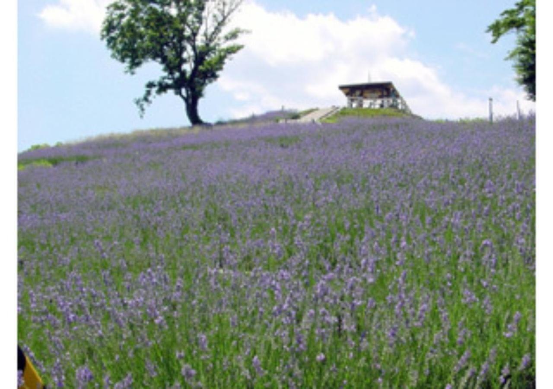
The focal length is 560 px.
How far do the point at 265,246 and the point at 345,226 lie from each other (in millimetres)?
607

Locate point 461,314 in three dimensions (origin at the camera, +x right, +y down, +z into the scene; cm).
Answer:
(89, 58, 271)

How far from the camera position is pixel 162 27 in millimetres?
24984

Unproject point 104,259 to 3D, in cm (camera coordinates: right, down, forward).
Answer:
(-137, 52, 449)

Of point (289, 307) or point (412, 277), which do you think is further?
point (412, 277)

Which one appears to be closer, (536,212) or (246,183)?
(536,212)

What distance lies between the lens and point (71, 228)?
18.6 feet

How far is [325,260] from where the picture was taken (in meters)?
3.58

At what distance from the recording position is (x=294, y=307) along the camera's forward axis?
8.77ft

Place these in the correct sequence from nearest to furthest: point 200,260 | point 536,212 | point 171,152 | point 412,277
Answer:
point 536,212 → point 412,277 → point 200,260 → point 171,152

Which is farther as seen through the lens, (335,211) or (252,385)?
(335,211)

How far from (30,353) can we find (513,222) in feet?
9.72

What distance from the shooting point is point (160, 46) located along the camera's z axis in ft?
83.3

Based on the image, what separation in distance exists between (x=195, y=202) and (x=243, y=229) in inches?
51.4

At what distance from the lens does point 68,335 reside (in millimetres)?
2736

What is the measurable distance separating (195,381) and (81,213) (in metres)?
4.72

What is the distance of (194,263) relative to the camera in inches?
147

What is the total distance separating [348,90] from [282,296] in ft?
96.7

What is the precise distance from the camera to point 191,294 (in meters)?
3.01

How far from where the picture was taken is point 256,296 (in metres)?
2.83

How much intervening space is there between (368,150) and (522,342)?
5130 mm

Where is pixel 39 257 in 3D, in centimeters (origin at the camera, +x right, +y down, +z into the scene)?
(-203, 54, 482)

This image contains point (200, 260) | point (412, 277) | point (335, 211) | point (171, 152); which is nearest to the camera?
point (412, 277)
